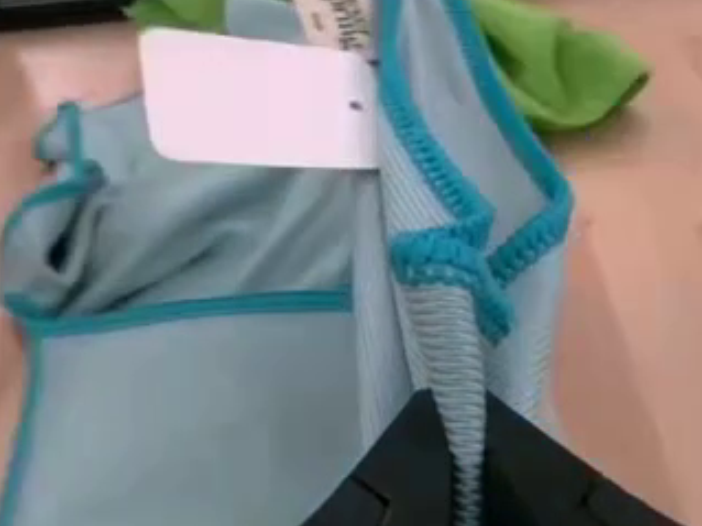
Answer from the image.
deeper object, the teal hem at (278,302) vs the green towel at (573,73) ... The green towel.
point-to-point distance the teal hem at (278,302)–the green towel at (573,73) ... 8.0 in.
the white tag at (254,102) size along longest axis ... 1.7 in.
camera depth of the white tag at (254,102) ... 5.5 in.
